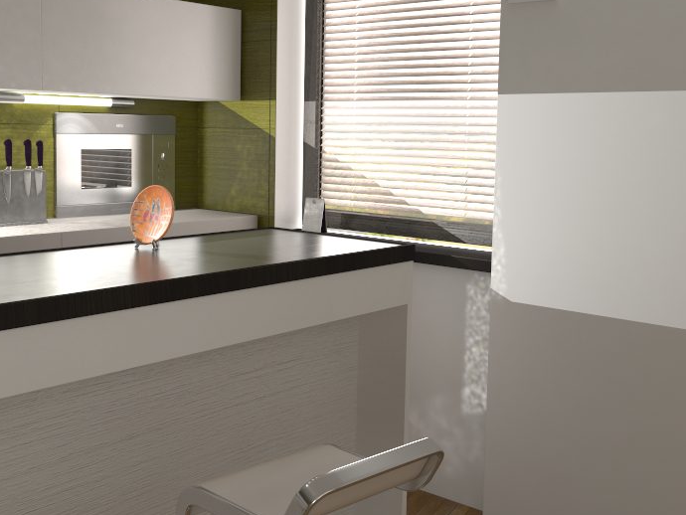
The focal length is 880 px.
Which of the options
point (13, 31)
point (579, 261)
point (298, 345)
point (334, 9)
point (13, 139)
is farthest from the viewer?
point (334, 9)

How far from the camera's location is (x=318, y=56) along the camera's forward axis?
4.12 m

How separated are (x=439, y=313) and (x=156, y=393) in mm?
1516

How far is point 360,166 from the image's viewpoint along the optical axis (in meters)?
4.06

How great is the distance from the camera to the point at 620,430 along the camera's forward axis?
9.98 ft

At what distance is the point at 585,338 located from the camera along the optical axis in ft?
10.1

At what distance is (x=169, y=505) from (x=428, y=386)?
1.47 meters

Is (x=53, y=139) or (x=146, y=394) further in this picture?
(x=53, y=139)

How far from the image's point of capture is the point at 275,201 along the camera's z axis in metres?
4.17

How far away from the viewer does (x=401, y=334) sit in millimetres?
2928

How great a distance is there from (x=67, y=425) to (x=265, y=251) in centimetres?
79

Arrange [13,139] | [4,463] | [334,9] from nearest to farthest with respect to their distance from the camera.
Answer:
[4,463] < [13,139] < [334,9]

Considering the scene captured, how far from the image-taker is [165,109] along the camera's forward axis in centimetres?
430

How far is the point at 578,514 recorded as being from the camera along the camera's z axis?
3178 mm

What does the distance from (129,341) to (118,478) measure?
0.48 meters

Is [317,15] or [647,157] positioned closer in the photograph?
[647,157]

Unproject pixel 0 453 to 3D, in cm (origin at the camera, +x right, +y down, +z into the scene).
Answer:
(-79, 45, 207)

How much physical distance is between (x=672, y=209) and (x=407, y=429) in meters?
1.13

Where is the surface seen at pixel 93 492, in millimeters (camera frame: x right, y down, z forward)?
(-635, 598, 2284)

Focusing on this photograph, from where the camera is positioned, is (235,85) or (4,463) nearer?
(4,463)

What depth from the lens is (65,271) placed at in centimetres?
224

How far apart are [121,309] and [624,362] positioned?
1772 mm

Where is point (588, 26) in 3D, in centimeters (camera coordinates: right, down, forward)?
(83, -79, 296)
